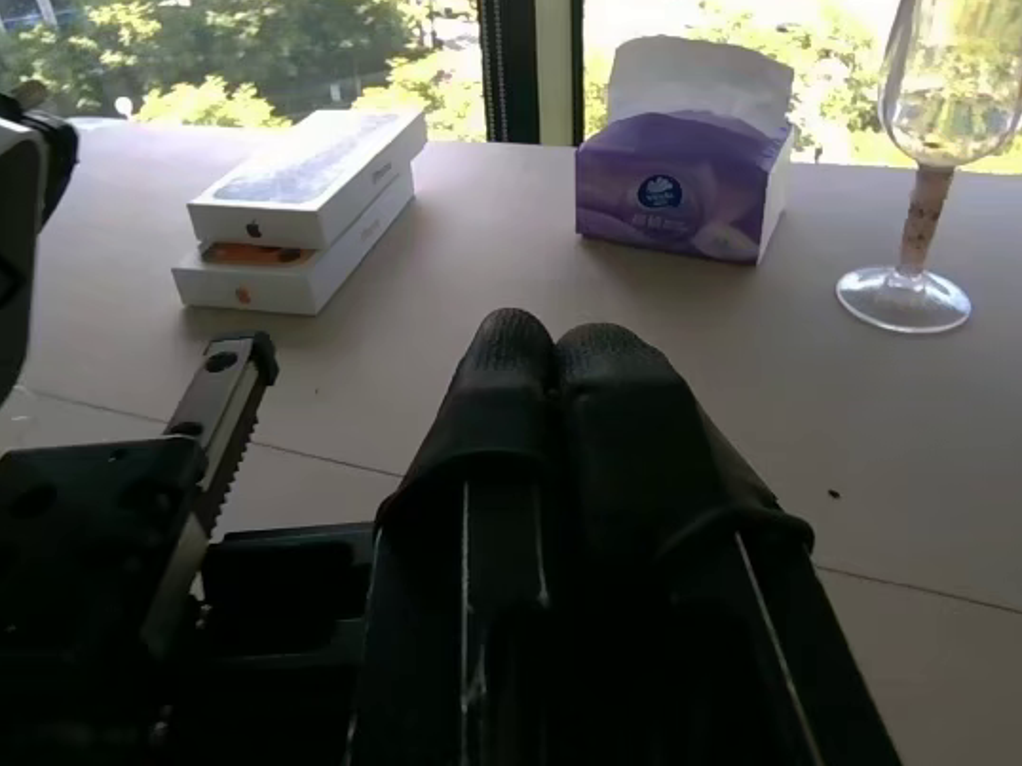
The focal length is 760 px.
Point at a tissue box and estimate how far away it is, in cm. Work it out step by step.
Position in the image: (684, 151)
Edges: (668, 252), (702, 40)
Apparent span = √((702 − 668)² + (252 − 40)²) = 215 px
Actual span ≈ 12.2 cm
Distance from the camera = focal length × actual span / apparent span = 760 × 12.2 / 215 = 43.1 cm
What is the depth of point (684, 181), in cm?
41.8
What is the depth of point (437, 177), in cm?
58.6
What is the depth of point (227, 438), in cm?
12.2
